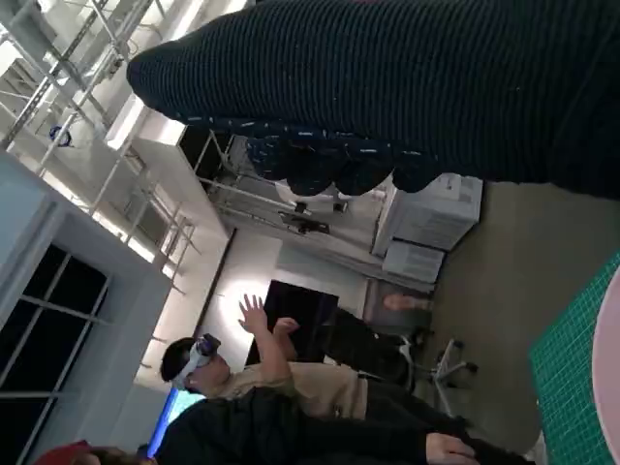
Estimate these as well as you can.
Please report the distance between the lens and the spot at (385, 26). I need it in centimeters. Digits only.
8.9
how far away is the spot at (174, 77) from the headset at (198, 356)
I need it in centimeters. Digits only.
127.9
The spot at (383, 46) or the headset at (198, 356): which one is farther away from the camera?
headset at (198, 356)
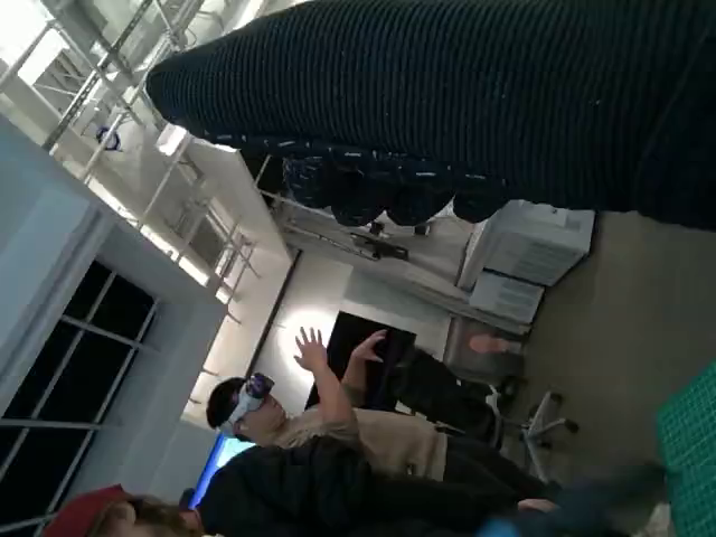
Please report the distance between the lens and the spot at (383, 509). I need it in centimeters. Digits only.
72.0
